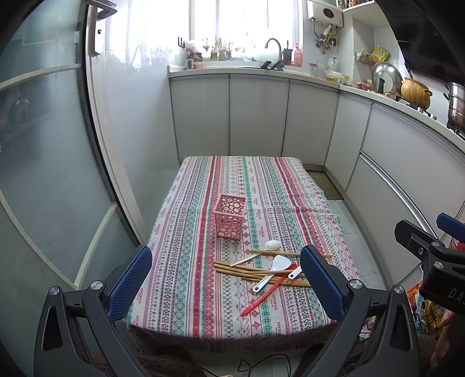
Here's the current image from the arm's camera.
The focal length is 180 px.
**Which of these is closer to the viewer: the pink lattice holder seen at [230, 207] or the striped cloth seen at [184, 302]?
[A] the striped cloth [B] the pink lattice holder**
A

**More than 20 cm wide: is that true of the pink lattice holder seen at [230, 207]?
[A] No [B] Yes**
A

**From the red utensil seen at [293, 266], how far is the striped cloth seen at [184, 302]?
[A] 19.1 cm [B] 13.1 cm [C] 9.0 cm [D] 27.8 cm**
D

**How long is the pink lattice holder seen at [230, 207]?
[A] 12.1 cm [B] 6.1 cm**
A

